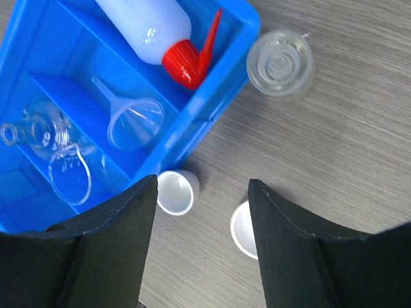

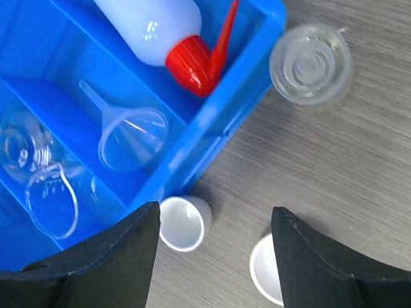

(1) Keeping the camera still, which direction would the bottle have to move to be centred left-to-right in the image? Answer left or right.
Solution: right
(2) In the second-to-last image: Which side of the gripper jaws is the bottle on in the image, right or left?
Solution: left
